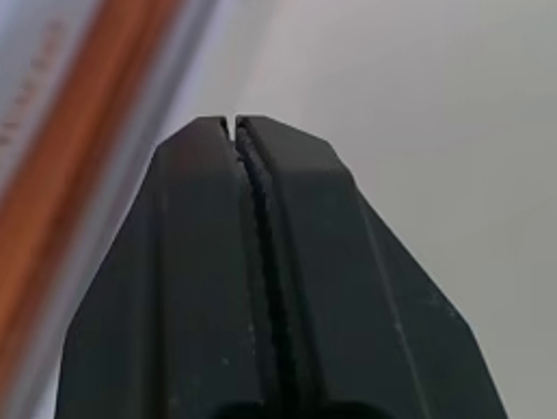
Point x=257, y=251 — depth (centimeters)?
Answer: 7.4 cm
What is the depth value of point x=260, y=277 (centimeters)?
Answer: 7.2 cm
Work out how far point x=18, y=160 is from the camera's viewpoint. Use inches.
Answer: 4.2 in
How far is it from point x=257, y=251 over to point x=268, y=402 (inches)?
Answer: 0.6 in
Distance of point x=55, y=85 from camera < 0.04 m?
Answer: no
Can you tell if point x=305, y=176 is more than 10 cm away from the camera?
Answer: no
